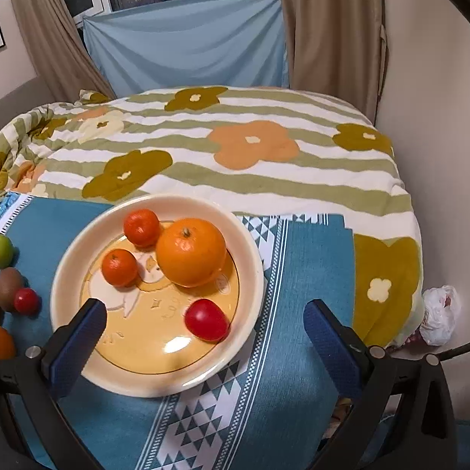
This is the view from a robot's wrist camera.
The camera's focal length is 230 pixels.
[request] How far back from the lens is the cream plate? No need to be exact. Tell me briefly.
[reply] I'd estimate 0.21 m.
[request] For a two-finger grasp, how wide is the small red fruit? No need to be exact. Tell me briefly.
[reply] About 0.04 m.
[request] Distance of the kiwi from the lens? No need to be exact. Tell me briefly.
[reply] 0.21 m or so.
